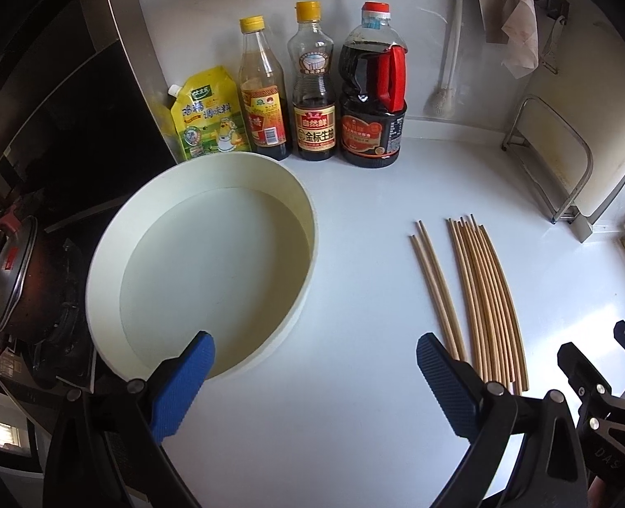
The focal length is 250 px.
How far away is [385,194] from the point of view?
1.155 feet

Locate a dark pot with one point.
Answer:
[24, 284]

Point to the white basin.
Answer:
(306, 218)

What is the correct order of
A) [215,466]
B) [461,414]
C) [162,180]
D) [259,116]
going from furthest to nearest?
[259,116] → [162,180] → [215,466] → [461,414]

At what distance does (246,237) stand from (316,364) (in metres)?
0.166

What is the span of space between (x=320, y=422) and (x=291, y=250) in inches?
7.29

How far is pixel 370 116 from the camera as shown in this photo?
30.3cm

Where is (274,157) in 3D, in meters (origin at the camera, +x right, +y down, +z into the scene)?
(-0.064, -0.162, 0.400)

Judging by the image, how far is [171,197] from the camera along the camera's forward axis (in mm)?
326

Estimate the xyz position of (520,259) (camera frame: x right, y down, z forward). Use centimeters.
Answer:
(30.4, 0.6, 27.7)

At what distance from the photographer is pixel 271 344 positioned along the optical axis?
176 millimetres

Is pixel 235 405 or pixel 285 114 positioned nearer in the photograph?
pixel 235 405

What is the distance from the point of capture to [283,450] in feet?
0.620

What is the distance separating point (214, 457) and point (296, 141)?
0.479 m

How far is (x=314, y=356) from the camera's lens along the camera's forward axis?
24.1cm

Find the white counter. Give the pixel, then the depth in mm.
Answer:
[358,420], 202 mm

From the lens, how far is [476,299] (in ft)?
0.823

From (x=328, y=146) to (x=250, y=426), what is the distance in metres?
0.393

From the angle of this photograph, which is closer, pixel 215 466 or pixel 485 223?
pixel 215 466

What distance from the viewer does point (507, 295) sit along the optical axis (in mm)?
252
